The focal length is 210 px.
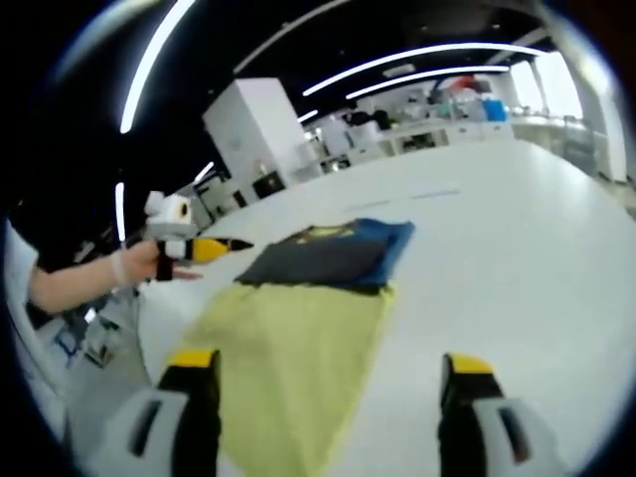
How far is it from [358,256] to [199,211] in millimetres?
6186

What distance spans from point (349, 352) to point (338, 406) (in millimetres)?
57

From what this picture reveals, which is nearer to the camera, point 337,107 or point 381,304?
point 381,304

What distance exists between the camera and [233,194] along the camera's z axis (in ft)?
10.551

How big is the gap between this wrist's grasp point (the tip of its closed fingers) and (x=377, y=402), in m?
0.071

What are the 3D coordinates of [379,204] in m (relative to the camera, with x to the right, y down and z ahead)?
(0.122, -0.123, 0.467)

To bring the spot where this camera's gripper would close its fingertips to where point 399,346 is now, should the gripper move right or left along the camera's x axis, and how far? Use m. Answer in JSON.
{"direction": "right", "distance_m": 0.056}

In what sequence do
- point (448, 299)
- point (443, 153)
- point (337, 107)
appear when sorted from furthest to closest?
point (337, 107) → point (443, 153) → point (448, 299)

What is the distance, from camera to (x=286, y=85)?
11.495 feet

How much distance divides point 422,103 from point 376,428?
660.1 centimetres

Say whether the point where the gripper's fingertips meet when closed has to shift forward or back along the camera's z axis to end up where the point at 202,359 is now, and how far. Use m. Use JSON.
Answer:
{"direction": "back", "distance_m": 0.048}

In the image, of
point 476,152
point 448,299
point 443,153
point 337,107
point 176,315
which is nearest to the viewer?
point 448,299

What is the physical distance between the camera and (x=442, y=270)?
22.4 centimetres

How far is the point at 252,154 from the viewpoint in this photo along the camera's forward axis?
8.569 ft

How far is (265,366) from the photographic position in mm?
206

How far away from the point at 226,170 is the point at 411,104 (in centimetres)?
521.9

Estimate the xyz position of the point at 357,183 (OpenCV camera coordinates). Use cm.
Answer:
(10.7, -26.0, 70.3)

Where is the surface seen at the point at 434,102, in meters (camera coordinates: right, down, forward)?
(2.933, -4.193, 3.963)

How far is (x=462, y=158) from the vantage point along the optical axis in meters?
0.529

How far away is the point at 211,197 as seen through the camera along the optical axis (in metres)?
5.068

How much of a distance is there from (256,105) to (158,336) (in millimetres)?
3064

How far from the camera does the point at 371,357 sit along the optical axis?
0.566 feet

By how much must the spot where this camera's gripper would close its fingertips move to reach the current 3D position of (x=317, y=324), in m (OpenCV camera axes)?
(-0.022, 0.023, 0.106)

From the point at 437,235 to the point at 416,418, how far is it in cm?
25.3

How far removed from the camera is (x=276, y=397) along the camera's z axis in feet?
0.545

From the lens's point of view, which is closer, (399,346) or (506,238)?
(399,346)

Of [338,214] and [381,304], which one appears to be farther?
[338,214]
